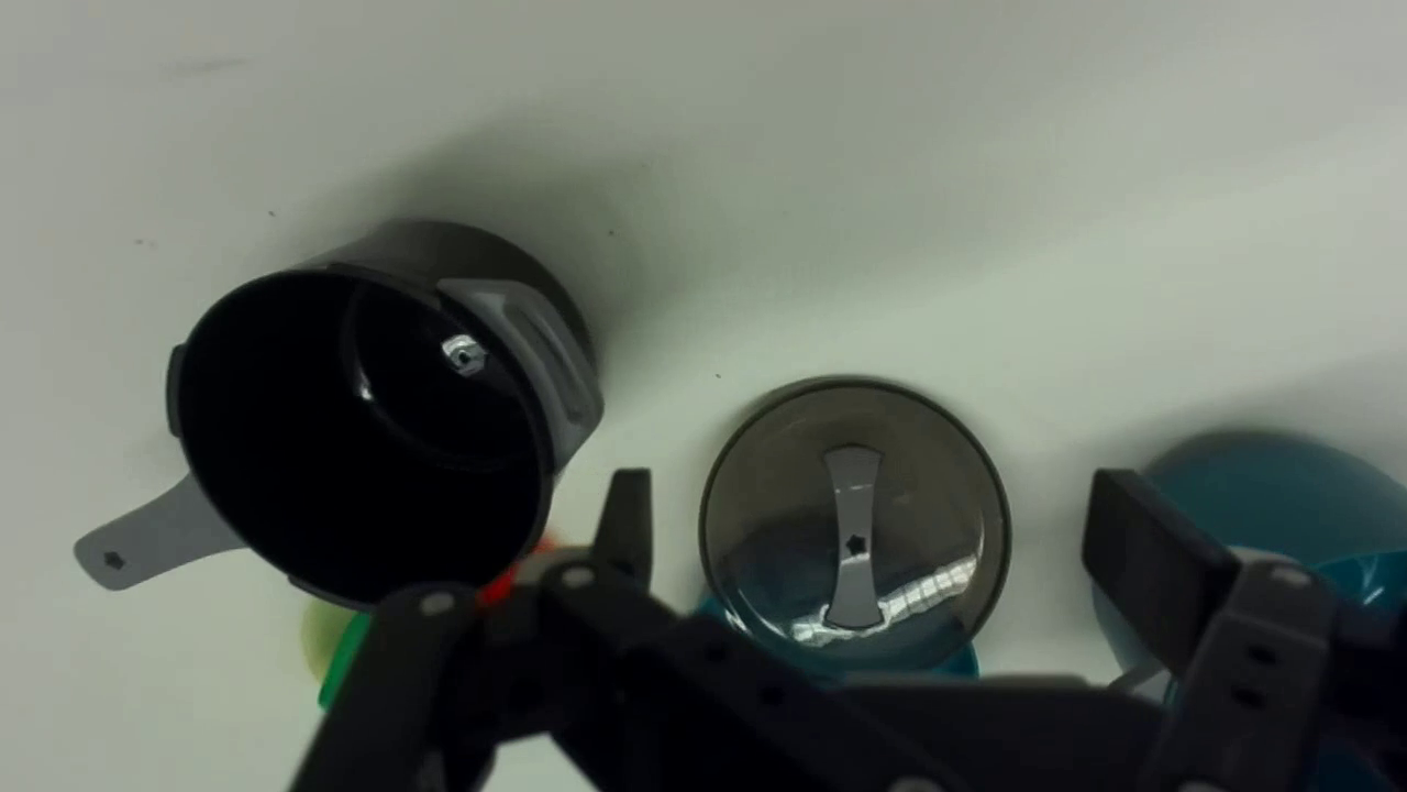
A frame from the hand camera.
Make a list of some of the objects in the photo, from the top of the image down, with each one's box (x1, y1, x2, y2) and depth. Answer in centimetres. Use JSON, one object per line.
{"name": "black pot", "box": [75, 222, 602, 607], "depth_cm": 31.8}
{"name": "teal bowl", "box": [1095, 432, 1407, 792], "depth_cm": 23.6}

